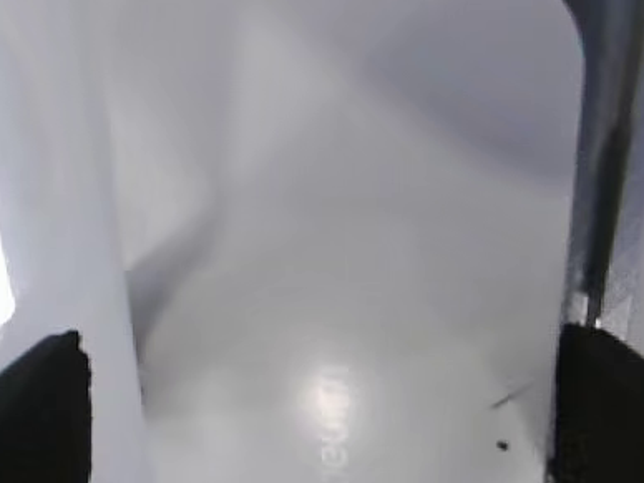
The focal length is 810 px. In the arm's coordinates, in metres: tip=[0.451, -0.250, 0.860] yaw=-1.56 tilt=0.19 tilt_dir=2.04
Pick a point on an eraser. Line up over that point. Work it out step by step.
Eraser: at (356, 229)
Where the gripper would land: (318, 384)
Error right in the picture ~ 0.004 m
Error up in the picture ~ 0.027 m
Picture right, in the arm's axes = (cos(yaw), sin(yaw)) = (cos(-1.56), sin(-1.56)) = (0.011, -1.000)
Picture up, in the arm's axes = (-sin(yaw), cos(yaw)) = (1.000, 0.011)
Move = error right * picture right + error up * picture up = 0.004 * (0.011, -1.000) + 0.027 * (1.000, 0.011) = (0.027, -0.004) m
Target = tip + move = (0.451, -0.250) + (0.027, -0.004) = (0.478, -0.254) m
Distance to move = sqrt(0.027**2 + (-0.004)**2) = 0.027 m
Already lined up (within 0.02 m)? 0.027 >= 0.02, so no
